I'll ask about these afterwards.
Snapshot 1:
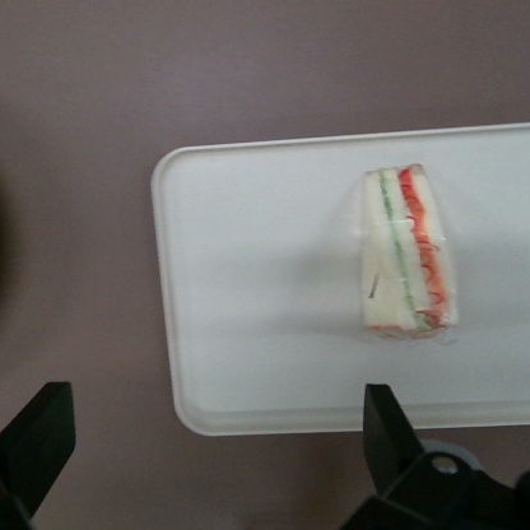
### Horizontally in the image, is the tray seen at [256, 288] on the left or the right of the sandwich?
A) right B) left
B)

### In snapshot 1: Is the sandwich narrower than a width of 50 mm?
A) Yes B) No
B)

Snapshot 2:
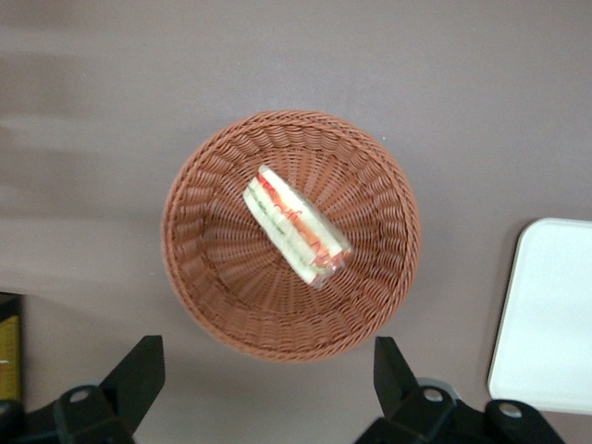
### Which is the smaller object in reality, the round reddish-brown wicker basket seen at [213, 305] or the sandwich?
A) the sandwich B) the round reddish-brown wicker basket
A)

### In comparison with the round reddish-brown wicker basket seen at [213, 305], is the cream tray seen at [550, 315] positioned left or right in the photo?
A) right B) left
A)

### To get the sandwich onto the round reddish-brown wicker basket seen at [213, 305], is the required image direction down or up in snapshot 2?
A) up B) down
B)

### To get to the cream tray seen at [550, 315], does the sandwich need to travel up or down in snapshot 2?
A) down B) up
A)

